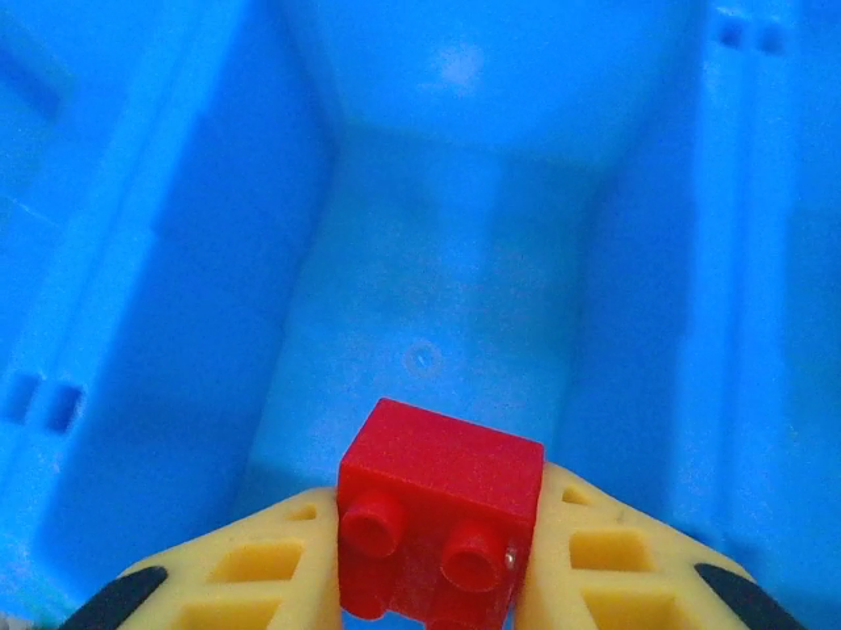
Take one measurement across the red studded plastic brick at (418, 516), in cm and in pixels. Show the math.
Real size ~ 3.0 cm
Endpoints: (337, 501), (531, 538)
Size in the image = sqrt((531 - 337)**2 + (538 - 501)**2) = 197 px
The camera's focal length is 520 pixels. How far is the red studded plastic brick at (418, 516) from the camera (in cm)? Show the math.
Distance from the camera = focal length * real size / size in the image = 520 * 3.0 / 197 = 7.9 cm
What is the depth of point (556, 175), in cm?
24.6
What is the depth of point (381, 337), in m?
0.230
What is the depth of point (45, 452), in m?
0.113
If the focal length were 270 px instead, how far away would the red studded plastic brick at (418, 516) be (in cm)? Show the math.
Distance from the camera = focal length * real size / size in the image = 270 * 3.0 / 197 = 4.1 cm
